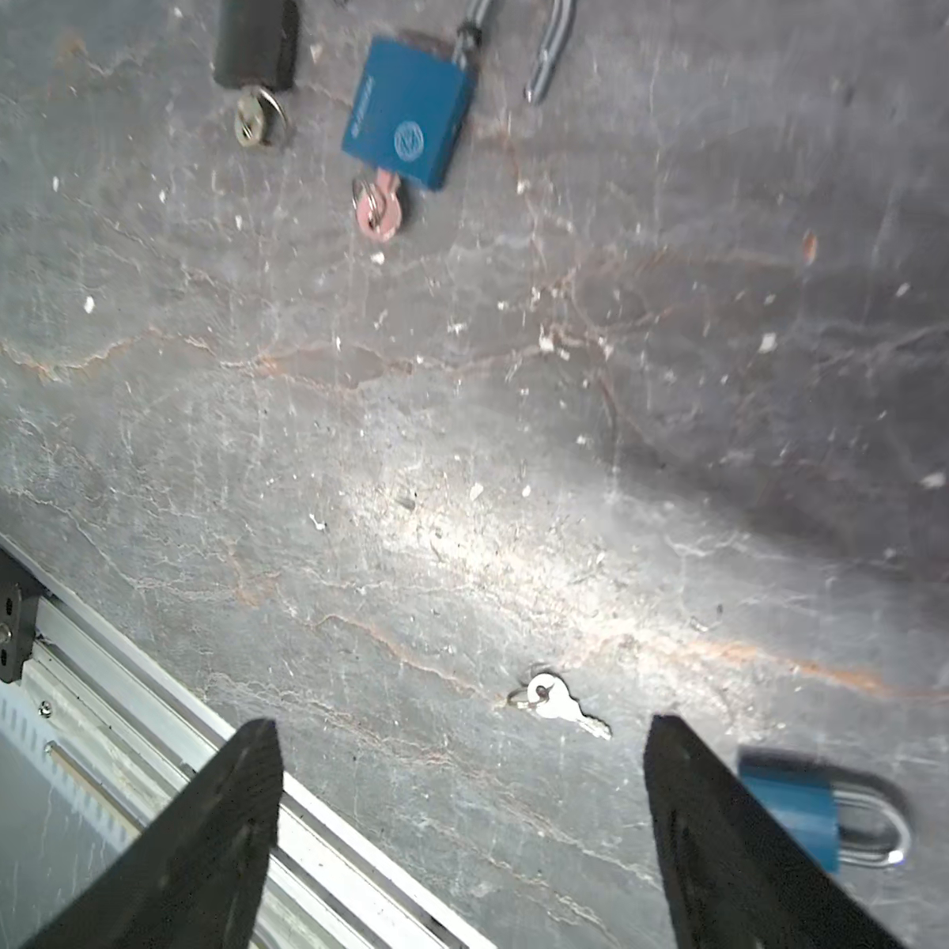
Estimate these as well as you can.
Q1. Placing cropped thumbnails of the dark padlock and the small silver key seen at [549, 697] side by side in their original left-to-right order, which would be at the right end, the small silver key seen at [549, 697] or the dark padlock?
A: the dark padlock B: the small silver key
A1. B

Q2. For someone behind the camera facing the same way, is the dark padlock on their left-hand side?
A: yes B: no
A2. A

